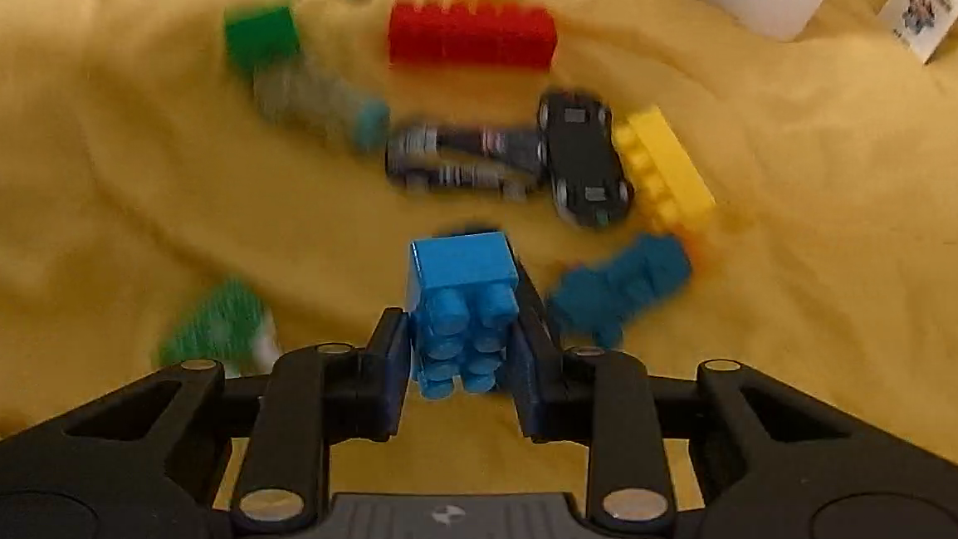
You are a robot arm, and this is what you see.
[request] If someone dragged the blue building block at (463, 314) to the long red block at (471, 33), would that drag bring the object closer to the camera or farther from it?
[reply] farther
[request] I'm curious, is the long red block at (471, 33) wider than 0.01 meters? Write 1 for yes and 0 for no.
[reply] 1
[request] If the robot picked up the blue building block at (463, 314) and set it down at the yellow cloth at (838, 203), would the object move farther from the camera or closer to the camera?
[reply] farther
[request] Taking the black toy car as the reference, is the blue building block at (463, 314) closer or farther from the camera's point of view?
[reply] closer
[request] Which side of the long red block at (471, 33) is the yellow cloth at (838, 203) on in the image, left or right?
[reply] right
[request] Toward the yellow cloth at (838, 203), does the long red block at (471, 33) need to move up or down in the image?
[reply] down
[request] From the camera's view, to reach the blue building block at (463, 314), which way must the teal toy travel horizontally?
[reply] left
